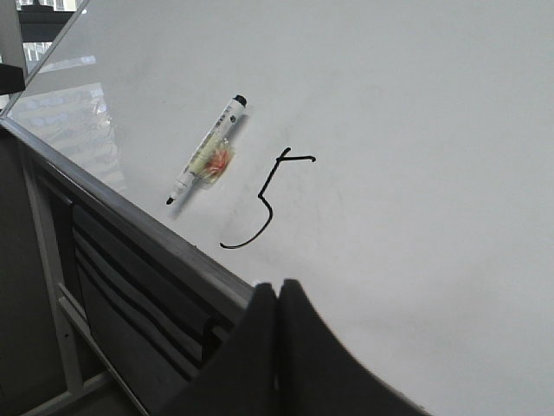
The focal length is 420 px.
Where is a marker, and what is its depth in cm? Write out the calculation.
Pixel: (234, 110)
Edge pixels: (169, 203), (243, 96)
Size in pixels = √((243 - 169)² + (203 - 96)²) = 130 px
True size ≈ 13.6 cm
Distance = focal length × true size / size in pixels = 420 × 13.6 / 130 = 43.9 cm
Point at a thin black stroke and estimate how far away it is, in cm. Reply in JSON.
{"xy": [281, 158], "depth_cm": 40.4}
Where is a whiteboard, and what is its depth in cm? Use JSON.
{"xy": [414, 233], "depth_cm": 30.7}
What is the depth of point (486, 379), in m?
0.248
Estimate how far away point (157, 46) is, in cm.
61.0
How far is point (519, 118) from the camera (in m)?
0.299
